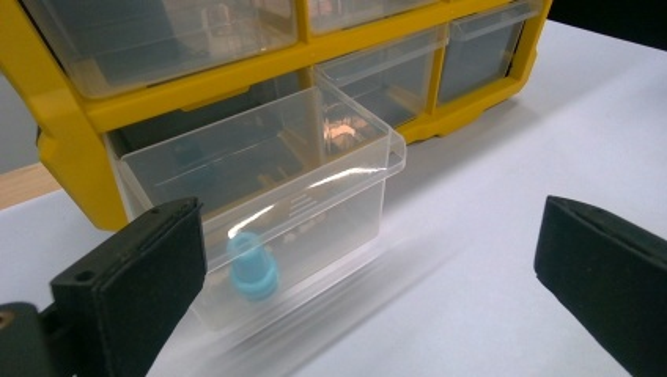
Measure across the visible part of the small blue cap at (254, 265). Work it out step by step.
Physical size ≈ 2.2 cm
Edge pixels: (232, 270), (274, 261)
Size in the image = sqrt((274 - 232)^2 + (270 - 261)^2) = 43 px
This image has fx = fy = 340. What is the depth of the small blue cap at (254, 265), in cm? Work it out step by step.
Depth = focal length * physical size / size in the image = 340 * 2.2 / 43 = 17.4 cm
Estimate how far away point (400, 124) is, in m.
0.301
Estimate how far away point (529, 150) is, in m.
0.309
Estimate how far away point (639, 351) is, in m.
0.065
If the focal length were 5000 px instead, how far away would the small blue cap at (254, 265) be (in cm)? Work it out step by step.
Depth = focal length * physical size / size in the image = 5000 * 2.2 / 43 = 255.8 cm
